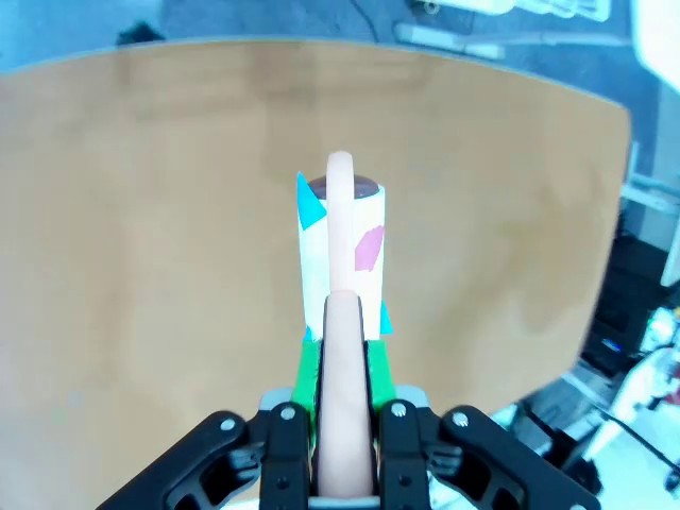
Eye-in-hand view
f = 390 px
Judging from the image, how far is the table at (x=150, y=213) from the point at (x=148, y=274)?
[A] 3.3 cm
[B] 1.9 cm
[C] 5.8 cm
C
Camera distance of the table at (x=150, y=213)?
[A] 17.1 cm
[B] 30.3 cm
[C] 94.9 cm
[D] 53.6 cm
B
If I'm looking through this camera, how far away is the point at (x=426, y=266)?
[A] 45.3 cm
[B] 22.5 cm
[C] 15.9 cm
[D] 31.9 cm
A
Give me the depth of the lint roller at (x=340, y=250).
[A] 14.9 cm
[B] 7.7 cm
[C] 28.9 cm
A
